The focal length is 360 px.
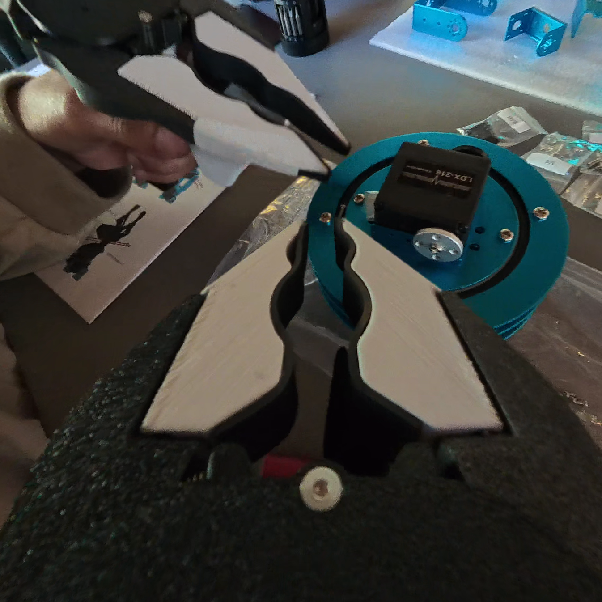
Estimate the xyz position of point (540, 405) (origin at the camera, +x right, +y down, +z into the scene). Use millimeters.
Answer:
(45, 19, 67)

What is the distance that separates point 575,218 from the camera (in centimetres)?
22.5

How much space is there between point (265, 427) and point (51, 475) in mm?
34

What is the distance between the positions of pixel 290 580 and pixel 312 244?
5.59 inches

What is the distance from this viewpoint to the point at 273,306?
0.303 feet

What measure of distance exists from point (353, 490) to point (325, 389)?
0.165 meters

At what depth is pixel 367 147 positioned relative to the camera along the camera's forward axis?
0.194 metres

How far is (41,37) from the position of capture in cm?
14.9

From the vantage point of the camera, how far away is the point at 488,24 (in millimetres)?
328

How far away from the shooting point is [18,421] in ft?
0.783

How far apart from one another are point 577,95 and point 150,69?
1.069ft

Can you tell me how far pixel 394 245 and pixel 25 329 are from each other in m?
0.282

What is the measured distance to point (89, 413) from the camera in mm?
72

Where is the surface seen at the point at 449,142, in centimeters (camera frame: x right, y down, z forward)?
(8.2, -8.8, 18.4)

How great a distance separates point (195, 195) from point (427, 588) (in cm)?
31.6

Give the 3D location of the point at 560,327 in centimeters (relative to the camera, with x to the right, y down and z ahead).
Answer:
(15.1, 1.4, 20.1)

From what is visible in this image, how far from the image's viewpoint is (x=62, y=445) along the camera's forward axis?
0.221ft

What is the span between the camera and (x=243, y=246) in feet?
0.913
